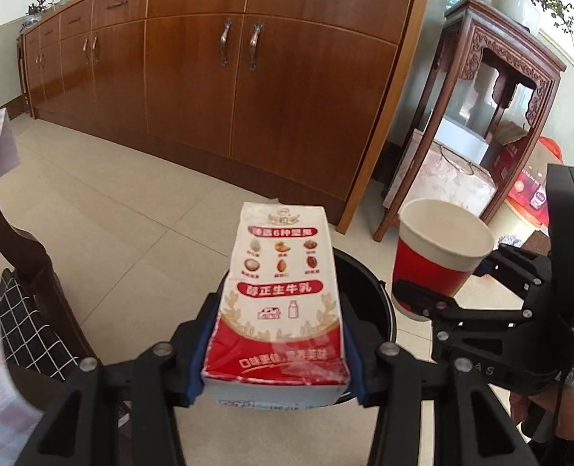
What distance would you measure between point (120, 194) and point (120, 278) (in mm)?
345

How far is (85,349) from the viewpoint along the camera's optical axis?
12.57 inches

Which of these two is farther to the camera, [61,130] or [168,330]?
[61,130]

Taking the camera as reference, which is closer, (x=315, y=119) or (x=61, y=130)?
(x=315, y=119)

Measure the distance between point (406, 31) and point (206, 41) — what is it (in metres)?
0.517

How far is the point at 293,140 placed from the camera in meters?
0.675

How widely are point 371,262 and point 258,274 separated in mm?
677

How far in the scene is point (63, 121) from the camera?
3.343 feet

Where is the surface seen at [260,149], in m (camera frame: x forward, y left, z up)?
(0.730, 0.076, 0.244)

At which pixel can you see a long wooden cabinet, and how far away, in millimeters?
[239,71], 588 millimeters

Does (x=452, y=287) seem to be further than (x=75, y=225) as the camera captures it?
No

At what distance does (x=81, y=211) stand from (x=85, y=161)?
0.351 meters

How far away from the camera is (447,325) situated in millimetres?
122

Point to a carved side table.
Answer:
[461,44]

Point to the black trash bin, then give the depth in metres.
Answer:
[371, 305], 0.372 metres

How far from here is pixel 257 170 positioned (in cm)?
78.5

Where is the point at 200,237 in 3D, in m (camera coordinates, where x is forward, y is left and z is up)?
(0.683, 0.235, -0.011)

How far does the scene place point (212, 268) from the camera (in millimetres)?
620

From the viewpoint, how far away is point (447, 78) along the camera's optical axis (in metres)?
0.440

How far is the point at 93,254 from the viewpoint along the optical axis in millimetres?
563
